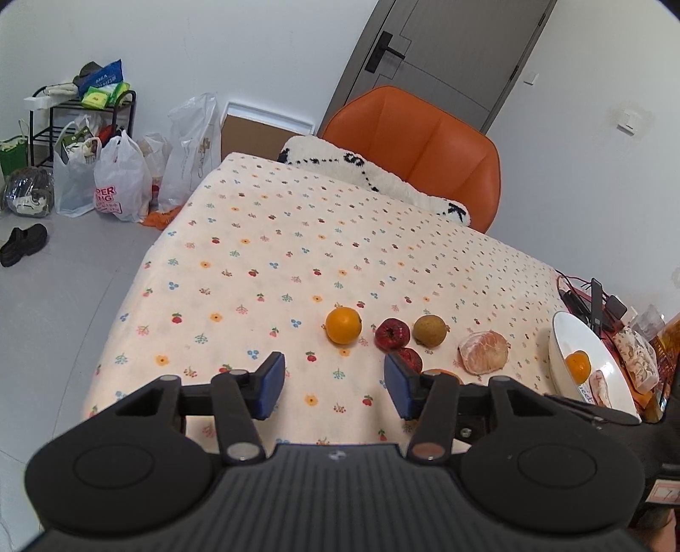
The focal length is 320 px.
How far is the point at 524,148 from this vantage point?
1.28m

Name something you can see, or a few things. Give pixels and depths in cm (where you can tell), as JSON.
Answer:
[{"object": "grey door", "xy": [442, 55], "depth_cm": 124.6}, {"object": "orange chair", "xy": [421, 145], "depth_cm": 76.0}, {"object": "black rack", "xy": [81, 115]}, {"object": "white fluffy cushion", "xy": [383, 183], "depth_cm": 70.3}]

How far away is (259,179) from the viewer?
1.153 feet

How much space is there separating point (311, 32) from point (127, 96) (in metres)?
0.95

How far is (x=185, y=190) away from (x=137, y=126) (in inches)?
22.67

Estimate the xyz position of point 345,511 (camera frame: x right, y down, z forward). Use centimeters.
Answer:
(0.2, 3.8, 4.3)

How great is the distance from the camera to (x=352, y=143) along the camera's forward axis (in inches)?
28.87

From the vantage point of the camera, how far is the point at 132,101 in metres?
1.15

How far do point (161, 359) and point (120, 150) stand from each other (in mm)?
1230

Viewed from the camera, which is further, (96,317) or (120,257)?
(120,257)

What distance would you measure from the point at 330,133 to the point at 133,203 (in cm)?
95.3

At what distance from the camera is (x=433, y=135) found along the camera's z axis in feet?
2.45

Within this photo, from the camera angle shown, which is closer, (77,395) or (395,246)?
(395,246)

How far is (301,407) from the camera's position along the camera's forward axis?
0.17 metres

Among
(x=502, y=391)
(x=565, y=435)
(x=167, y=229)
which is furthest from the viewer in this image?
(x=167, y=229)

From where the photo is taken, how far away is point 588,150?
0.91 m

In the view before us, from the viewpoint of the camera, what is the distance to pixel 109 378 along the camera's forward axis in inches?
5.21

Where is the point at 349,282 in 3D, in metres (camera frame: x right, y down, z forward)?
(0.011, -0.001, 0.274)
